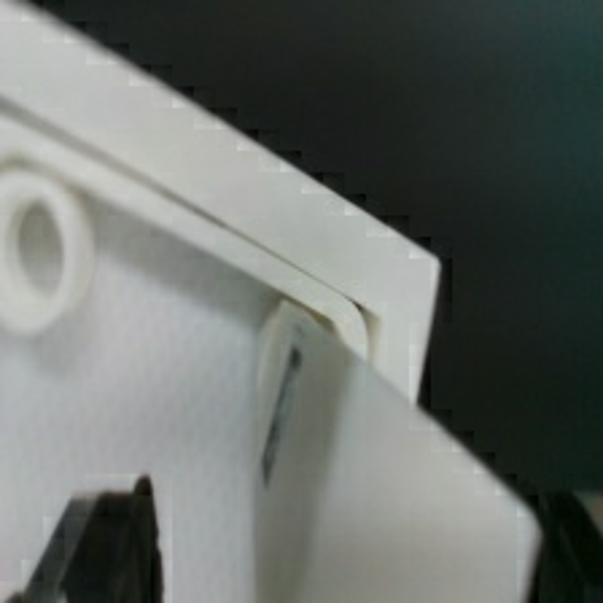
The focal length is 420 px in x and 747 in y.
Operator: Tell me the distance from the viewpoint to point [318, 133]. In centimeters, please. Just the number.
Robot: 19.2
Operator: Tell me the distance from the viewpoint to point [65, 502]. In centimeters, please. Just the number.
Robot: 18.4
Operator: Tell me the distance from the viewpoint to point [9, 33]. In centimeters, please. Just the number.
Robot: 14.4
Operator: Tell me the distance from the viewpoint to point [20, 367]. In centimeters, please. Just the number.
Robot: 17.7
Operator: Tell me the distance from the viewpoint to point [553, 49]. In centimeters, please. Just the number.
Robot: 20.9
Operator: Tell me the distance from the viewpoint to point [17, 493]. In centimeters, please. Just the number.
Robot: 18.0
